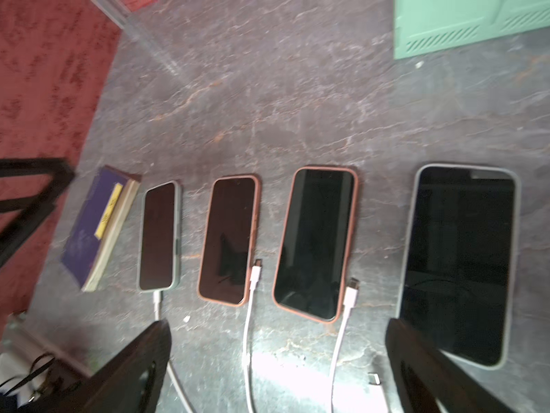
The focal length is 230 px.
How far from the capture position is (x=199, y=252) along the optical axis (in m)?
0.323

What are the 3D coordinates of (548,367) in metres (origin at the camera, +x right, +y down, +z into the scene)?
(0.197, 0.108, 0.169)

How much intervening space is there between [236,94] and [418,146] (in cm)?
27.0

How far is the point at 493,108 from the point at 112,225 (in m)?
0.534

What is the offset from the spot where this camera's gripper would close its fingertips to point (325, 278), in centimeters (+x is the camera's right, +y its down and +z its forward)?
(5.1, 1.9, 14.2)

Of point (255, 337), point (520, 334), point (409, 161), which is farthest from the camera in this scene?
point (255, 337)

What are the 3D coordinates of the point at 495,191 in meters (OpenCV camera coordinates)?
(0.190, -0.012, 0.199)

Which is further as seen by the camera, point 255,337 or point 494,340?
point 255,337

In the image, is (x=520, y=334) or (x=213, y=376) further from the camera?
(x=213, y=376)

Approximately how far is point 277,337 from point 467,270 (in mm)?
187

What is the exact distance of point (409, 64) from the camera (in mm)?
262

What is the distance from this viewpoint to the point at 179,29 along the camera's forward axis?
48.4cm

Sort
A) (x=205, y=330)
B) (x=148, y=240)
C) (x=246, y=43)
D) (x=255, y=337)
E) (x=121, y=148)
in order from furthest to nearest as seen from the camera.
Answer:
(x=121, y=148) > (x=246, y=43) > (x=148, y=240) > (x=205, y=330) > (x=255, y=337)

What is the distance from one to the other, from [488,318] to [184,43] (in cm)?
59.4

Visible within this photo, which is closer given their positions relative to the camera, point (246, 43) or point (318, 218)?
point (318, 218)

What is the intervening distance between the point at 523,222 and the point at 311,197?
0.181 meters

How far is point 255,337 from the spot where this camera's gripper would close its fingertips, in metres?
0.190

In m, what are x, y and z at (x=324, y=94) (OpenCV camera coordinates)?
(0.065, -0.136, 0.300)

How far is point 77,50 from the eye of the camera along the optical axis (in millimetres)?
569

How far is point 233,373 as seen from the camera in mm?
263

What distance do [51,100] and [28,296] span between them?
1.373 feet

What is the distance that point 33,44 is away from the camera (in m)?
0.497

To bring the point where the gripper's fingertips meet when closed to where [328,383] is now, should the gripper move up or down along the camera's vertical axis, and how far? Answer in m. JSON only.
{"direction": "down", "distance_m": 0.107}

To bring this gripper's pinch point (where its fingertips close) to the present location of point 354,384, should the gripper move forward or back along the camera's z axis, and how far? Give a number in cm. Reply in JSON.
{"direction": "forward", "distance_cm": 11.9}

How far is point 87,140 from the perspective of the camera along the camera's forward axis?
53.2 centimetres

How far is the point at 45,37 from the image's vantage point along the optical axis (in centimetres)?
51.4

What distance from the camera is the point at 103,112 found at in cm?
53.3
